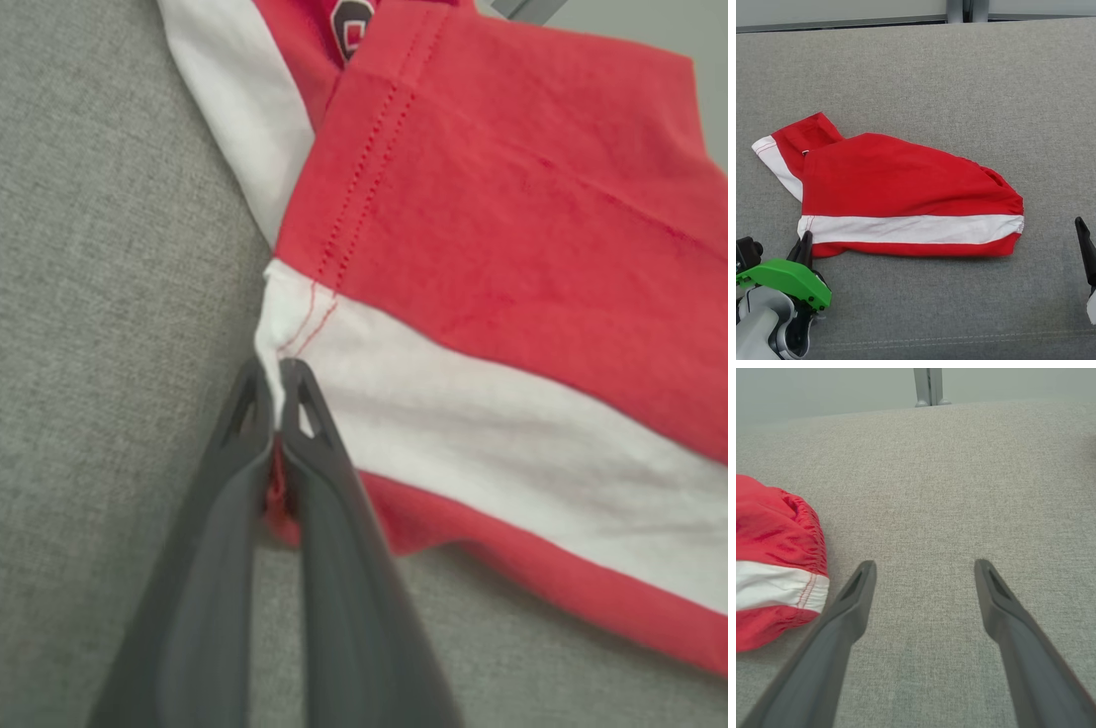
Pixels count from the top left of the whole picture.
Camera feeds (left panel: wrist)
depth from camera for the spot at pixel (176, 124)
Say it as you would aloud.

five inches

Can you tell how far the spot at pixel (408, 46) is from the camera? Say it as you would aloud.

five inches

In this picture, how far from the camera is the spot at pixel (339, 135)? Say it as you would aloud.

five inches

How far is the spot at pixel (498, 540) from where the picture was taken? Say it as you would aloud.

five inches

